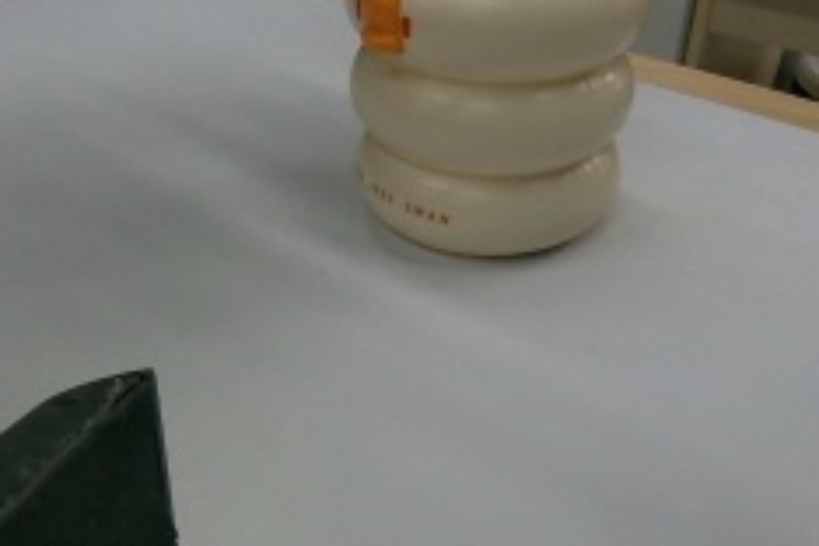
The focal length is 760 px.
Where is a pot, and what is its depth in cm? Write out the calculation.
Pixel: (495, 96)
Endpoints: (351, 94), (631, 94)
Size in the image = 631 - 351 = 280 px
Actual size ≈ 9.6 cm
Depth = focal length * actual size / size in the image = 760 * 9.6 / 280 = 26.1 cm
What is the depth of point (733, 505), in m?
0.200
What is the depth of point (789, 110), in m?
0.425
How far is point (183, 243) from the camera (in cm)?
28.7
